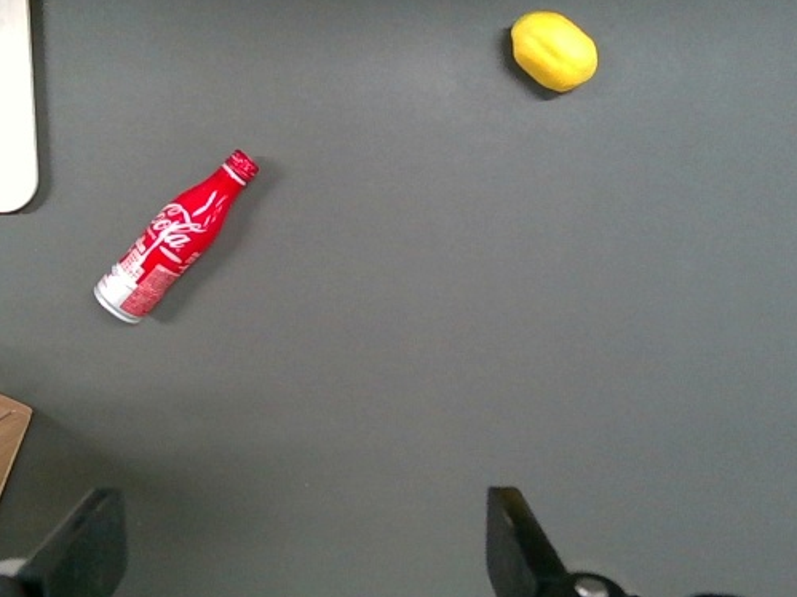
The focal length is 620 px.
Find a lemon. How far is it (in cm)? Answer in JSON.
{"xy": [555, 51], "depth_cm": 53.7}
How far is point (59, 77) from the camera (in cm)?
58.0
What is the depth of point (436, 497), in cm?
62.9
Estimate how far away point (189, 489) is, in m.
0.63
